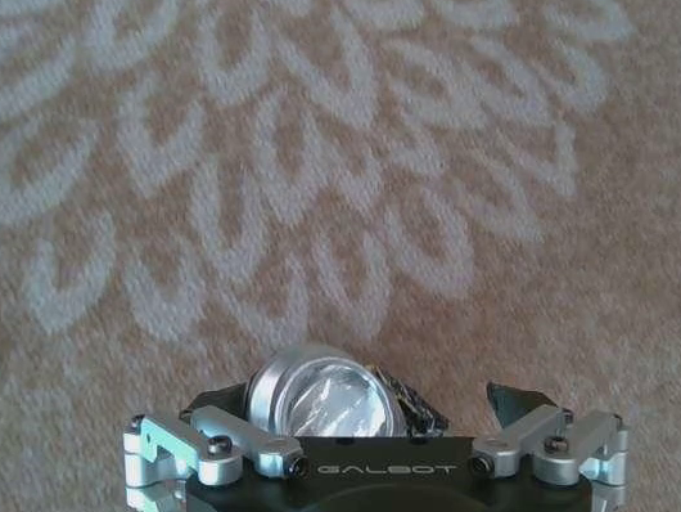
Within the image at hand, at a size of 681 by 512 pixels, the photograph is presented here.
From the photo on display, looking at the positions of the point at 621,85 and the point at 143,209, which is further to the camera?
the point at 621,85

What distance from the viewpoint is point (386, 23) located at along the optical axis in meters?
0.272

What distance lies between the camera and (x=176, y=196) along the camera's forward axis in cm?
23.8

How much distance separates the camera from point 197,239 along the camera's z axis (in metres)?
0.236

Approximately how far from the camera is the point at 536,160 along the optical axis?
275mm

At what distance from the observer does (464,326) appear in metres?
0.253

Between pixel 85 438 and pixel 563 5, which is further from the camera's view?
pixel 563 5

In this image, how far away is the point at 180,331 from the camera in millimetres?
229

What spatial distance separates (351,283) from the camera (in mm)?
246

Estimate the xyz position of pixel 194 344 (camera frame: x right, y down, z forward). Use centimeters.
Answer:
(-6.7, 4.1, 22.9)

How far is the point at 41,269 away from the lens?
222 mm

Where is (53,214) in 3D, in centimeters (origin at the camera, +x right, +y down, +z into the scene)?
(-12.9, -1.9, 22.6)

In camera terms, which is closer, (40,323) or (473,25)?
(40,323)

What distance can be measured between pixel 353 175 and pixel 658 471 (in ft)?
0.740

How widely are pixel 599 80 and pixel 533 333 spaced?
0.153 m

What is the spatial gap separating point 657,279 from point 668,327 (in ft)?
0.089

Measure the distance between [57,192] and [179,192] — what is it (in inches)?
2.10

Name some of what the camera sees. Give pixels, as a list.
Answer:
- crinkled clear wrapper (324, 398)
